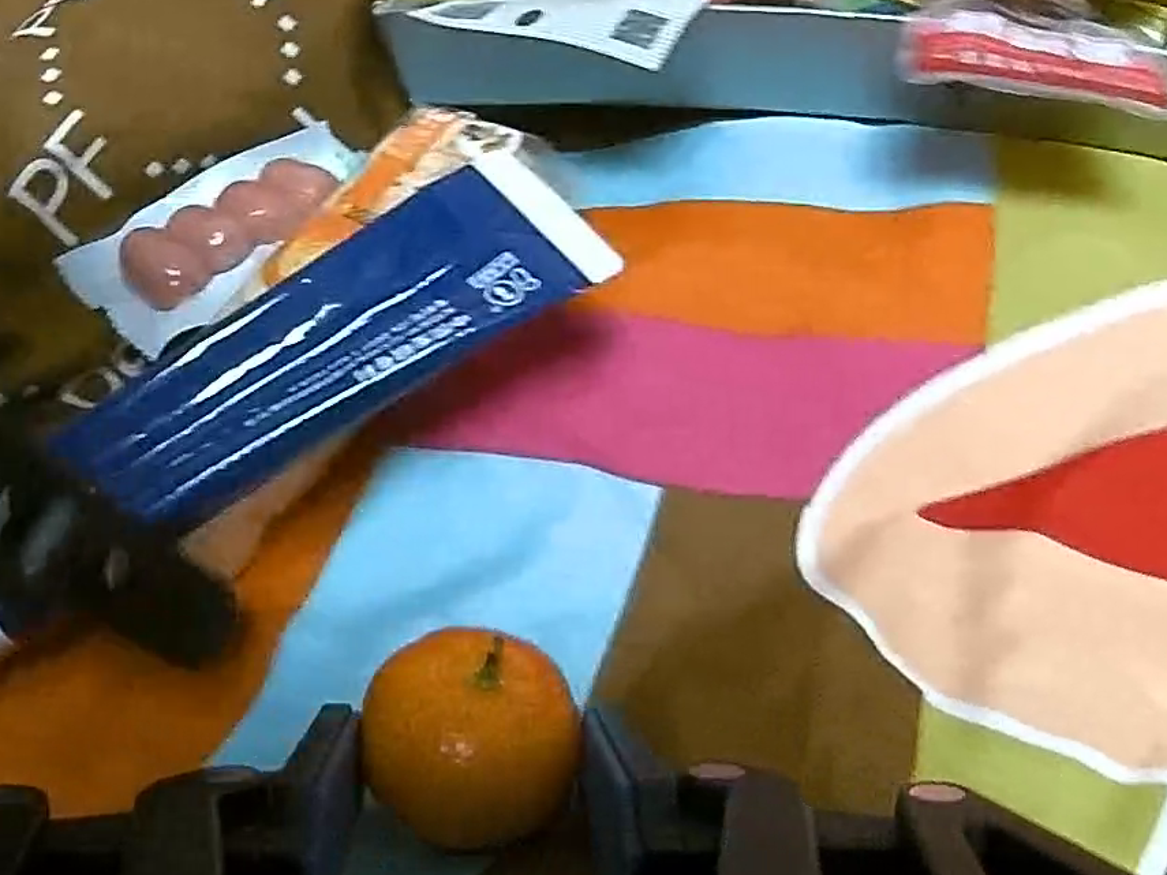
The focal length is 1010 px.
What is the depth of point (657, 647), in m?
0.187
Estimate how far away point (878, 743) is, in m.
0.155
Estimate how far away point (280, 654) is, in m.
0.193
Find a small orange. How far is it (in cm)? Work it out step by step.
Position in the image: (472, 732)
Edge pixels: (470, 628), (470, 851)
Apparent size = 851 - 628 = 223 px
True size ≈ 3.1 cm
Depth = focal length × true size / apparent size = 1010 × 3.1 / 223 = 14.0 cm
